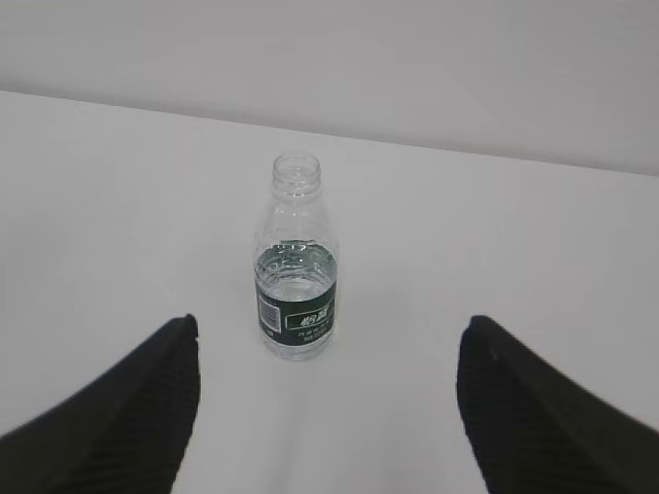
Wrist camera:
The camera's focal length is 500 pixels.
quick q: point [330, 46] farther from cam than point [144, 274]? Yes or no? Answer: Yes
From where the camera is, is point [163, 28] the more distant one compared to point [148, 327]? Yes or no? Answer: Yes
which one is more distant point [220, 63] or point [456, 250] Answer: Checking point [220, 63] against point [456, 250], the farther from the camera turns out to be point [220, 63].
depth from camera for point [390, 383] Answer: The estimated depth of point [390, 383] from the camera is 38.9 centimetres.
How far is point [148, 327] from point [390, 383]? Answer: Taking depth into account, point [148, 327] and point [390, 383] are 20.1 centimetres apart.
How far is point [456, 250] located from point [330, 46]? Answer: The distance from point [456, 250] to point [330, 46] is 27.2 centimetres.
